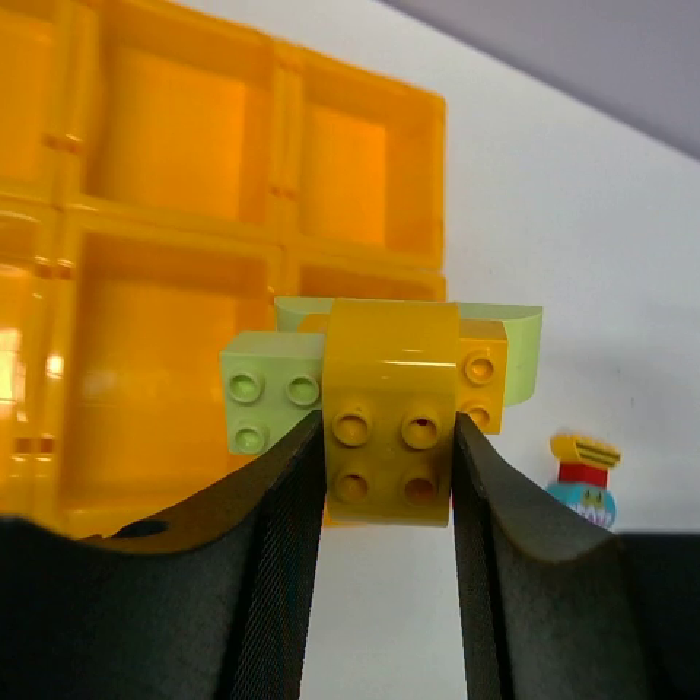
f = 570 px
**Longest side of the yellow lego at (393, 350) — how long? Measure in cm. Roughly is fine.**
6 centimetres.

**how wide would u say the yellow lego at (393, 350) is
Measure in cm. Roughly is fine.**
3 centimetres.

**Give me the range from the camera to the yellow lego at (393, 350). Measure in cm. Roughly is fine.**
13 centimetres.

